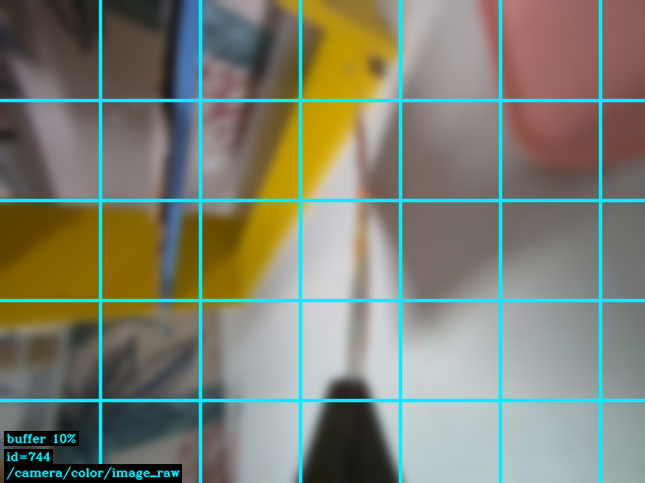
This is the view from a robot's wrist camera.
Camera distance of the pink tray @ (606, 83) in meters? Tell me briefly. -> 0.100m.
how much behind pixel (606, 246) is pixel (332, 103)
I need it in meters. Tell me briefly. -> Just about 0.170m.
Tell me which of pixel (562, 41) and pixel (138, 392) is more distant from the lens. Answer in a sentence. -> That would be pixel (138, 392).
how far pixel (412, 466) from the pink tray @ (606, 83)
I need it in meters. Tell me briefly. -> About 0.234m apart.
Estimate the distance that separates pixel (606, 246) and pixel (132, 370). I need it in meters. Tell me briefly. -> roughly 0.925m
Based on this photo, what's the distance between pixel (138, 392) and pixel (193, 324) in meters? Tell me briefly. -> roughly 0.185m
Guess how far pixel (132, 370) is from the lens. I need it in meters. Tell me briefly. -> Maybe 0.740m.
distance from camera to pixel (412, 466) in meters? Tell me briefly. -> Maybe 0.189m.
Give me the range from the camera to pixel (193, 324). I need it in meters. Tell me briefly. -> Roughly 0.837m from the viewpoint.
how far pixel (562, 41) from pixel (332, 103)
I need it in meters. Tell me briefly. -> Just about 0.191m.
